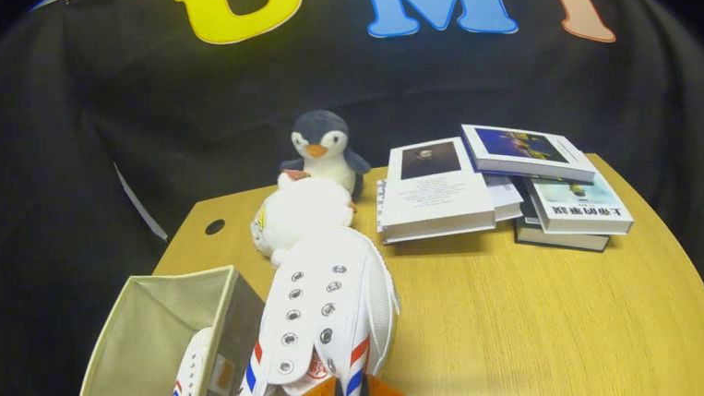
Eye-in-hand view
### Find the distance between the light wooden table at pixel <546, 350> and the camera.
approx. 274 millimetres

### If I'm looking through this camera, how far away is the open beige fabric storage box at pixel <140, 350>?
approx. 286 millimetres

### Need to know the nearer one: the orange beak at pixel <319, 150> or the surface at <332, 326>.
the surface at <332, 326>

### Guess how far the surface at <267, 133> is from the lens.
approx. 809 millimetres

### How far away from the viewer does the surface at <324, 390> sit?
approx. 106 millimetres

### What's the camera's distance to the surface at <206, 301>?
approx. 353 millimetres

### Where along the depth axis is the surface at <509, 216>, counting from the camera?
approx. 450 millimetres

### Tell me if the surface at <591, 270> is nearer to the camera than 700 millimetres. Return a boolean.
true

